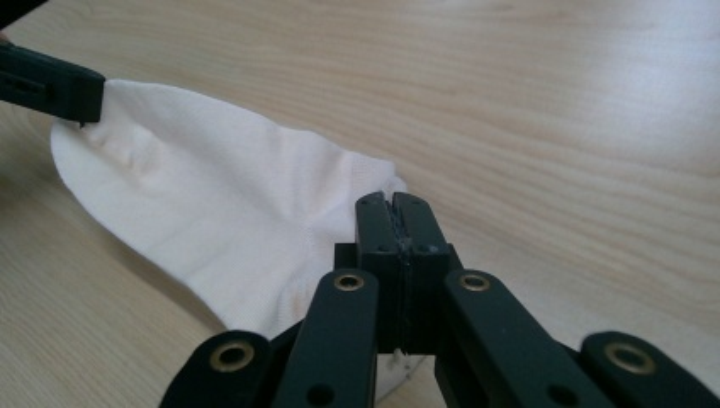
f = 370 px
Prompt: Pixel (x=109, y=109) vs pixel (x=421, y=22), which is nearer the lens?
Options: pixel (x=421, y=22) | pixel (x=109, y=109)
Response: pixel (x=109, y=109)

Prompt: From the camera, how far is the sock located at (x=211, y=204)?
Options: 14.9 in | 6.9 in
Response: 6.9 in

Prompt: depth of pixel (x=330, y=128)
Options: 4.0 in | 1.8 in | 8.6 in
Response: 8.6 in

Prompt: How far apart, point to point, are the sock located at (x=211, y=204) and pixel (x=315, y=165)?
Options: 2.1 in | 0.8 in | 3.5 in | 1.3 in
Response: 2.1 in

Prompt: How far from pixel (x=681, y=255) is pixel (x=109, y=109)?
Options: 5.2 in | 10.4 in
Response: 10.4 in

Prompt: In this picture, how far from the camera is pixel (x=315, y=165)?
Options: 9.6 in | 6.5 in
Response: 6.5 in

